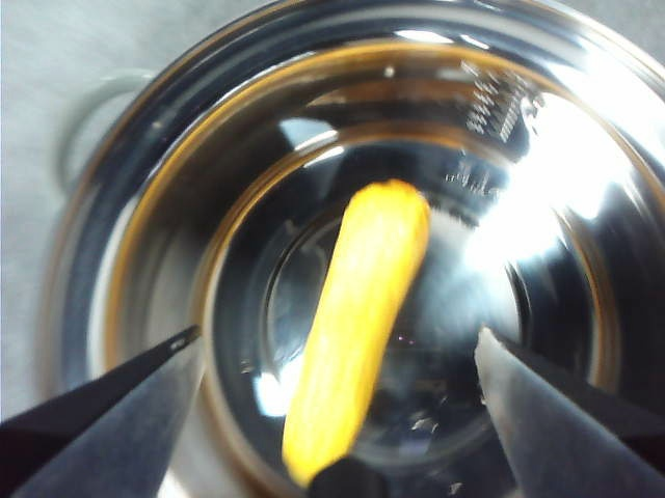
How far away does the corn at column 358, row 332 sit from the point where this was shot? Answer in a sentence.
The estimated depth of the corn at column 358, row 332 from the camera is 19.1 centimetres.
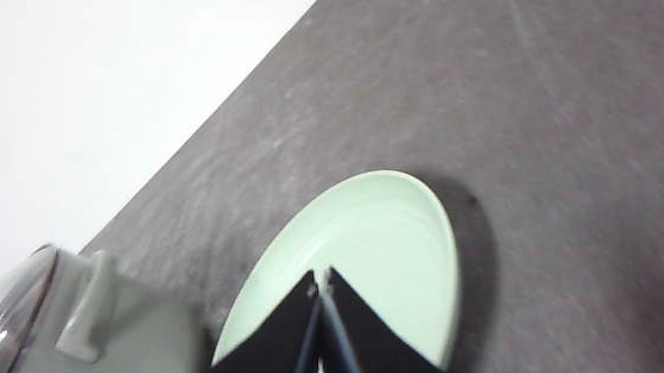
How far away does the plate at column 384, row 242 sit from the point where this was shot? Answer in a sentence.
The estimated depth of the plate at column 384, row 242 from the camera is 33.0 centimetres.
